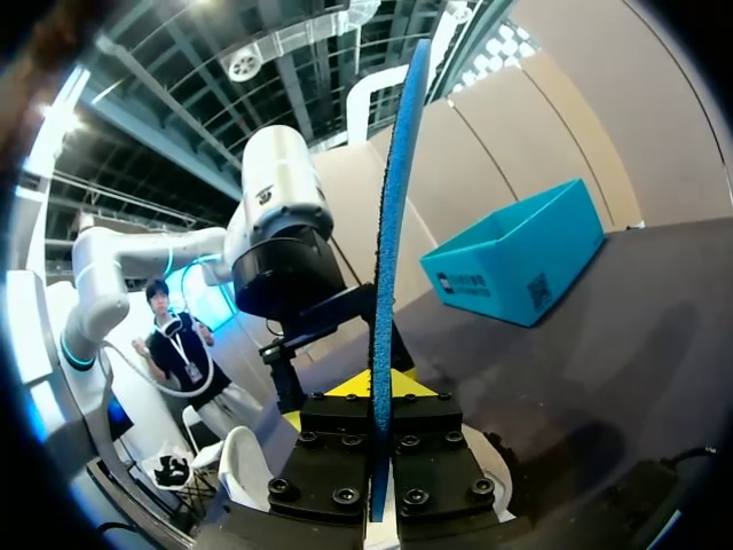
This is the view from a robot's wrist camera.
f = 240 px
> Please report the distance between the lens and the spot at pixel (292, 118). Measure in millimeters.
4239 millimeters.
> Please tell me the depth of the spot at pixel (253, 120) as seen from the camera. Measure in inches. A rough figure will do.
141 inches.
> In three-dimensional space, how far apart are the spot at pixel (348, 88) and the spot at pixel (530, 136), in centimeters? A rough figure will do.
424 centimeters.
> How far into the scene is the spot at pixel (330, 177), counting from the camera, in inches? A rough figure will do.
63 inches.
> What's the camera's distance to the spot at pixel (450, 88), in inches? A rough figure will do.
158 inches.
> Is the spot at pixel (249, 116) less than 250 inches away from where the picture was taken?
Yes.
